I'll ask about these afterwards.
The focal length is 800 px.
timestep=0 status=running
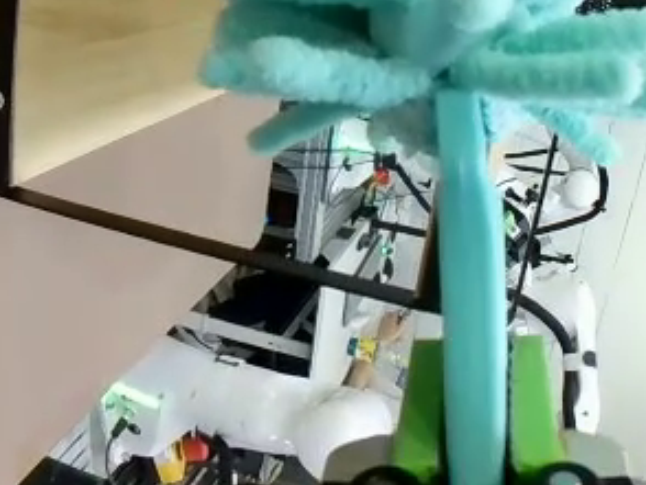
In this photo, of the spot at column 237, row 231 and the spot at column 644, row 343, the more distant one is the spot at column 644, row 343.
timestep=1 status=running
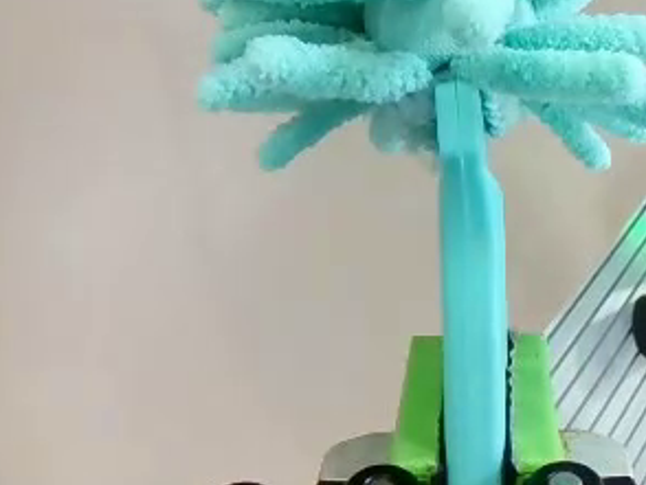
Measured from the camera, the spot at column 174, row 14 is 17in away.
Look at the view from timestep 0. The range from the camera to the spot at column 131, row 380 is 43in.
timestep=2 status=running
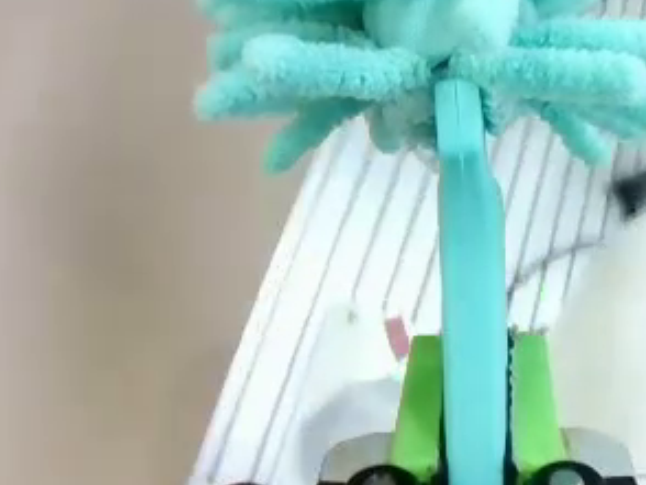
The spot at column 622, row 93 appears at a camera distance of 4in.
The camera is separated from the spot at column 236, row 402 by 24in.
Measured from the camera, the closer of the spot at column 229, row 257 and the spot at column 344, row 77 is the spot at column 344, row 77.
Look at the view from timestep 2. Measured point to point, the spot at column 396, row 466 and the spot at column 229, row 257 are 15in apart.
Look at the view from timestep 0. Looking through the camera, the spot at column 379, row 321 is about 122in away.
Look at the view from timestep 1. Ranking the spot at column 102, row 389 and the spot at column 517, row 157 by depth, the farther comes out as the spot at column 517, row 157.
